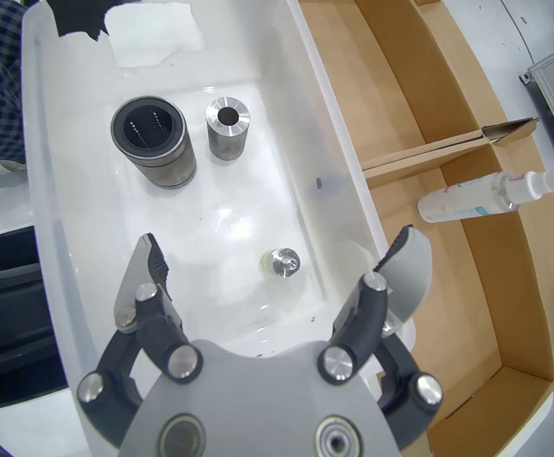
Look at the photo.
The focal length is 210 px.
- the point at column 205, row 55 z-depth: 190 mm.
- z offset the point at column 262, row 338 from the point at column 317, row 113: 46 mm.
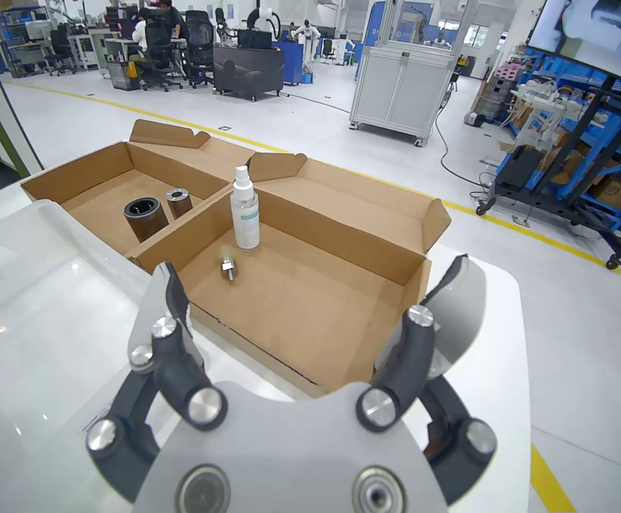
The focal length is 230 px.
- the point at column 441, row 186 z-depth: 1909 mm.
- z offset the point at column 351, row 93 from the point at column 379, row 195: 4060 mm.
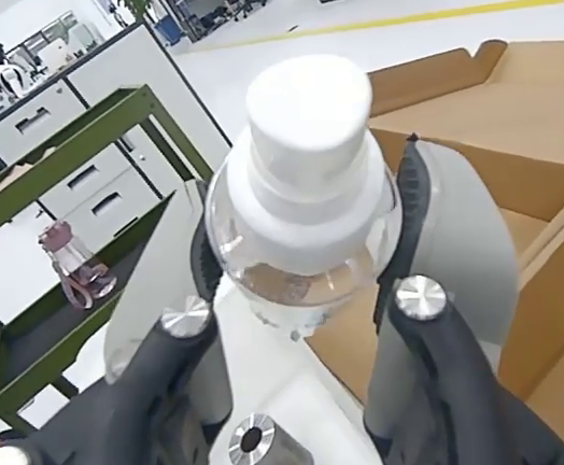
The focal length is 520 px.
- the point at column 555, row 333 z-depth: 313 mm.
- z offset the point at column 26, row 164 from the point at column 262, row 452: 870 mm.
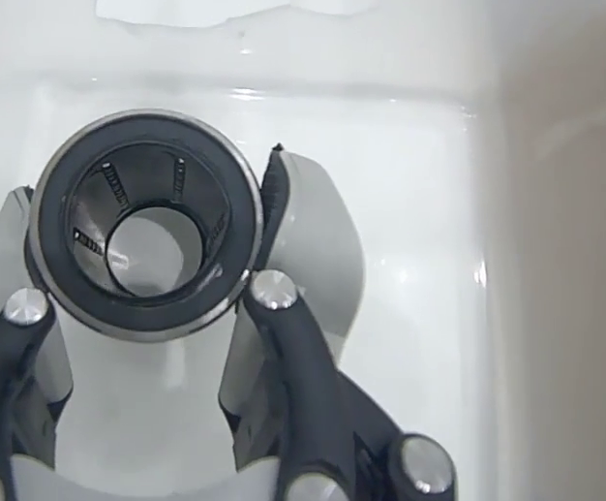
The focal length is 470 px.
- the point at column 43, row 70 z-depth: 147 mm.
- z offset the point at column 346, row 353 from the point at column 516, row 29: 28 mm.
